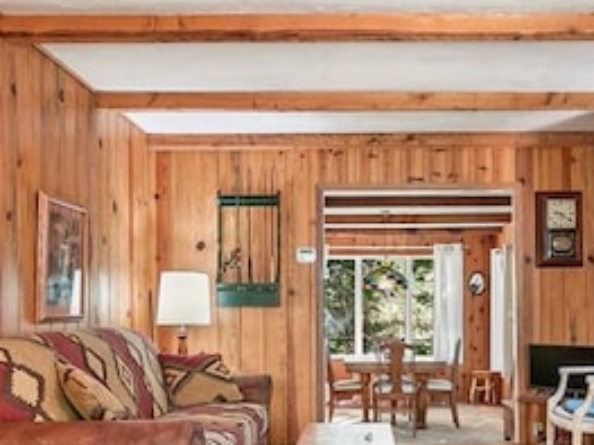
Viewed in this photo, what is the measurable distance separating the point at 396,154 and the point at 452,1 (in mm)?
2696

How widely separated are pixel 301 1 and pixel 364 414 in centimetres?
491

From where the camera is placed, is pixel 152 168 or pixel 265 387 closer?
pixel 265 387

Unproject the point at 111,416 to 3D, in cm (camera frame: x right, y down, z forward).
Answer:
(-81, 87, 331)

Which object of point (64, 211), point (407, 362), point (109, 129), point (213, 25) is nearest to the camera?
point (213, 25)

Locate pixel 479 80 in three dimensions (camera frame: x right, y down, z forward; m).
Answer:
(1.14, -0.87, 4.60)

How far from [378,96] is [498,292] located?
16.0ft

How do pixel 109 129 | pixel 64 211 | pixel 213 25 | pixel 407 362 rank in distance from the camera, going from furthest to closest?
pixel 407 362
pixel 109 129
pixel 64 211
pixel 213 25

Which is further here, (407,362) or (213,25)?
(407,362)

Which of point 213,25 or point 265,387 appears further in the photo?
point 265,387

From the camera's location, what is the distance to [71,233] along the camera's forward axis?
4.60 metres

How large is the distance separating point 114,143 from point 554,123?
328 centimetres

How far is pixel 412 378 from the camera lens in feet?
22.7

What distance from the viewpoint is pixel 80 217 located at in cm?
477

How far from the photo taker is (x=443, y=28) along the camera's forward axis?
3554 millimetres

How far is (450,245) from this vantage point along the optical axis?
977 centimetres

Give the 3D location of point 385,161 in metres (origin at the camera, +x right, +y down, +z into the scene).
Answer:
(0.74, -0.49, 6.09)

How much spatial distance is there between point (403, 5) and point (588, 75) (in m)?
1.61

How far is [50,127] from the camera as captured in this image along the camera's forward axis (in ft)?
14.6

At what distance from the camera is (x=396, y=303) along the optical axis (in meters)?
10.2

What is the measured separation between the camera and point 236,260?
624 cm

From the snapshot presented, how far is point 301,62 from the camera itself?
4390mm

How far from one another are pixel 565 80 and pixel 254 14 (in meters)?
2.07
